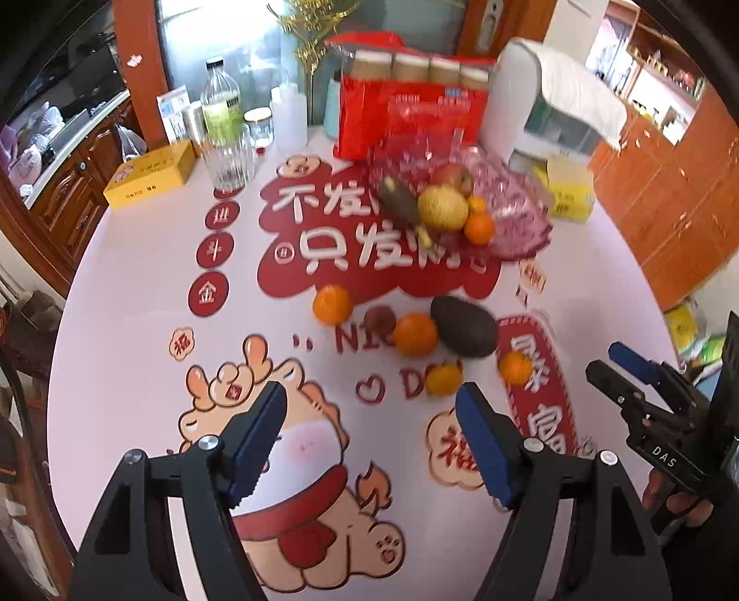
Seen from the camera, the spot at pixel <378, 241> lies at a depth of 357 mm.
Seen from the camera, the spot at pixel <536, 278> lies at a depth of 363 mm.
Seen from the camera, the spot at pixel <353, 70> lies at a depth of 299 mm.
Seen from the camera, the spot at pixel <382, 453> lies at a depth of 243 mm.
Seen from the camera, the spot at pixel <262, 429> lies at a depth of 87 mm.
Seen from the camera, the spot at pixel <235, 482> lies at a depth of 62 mm.
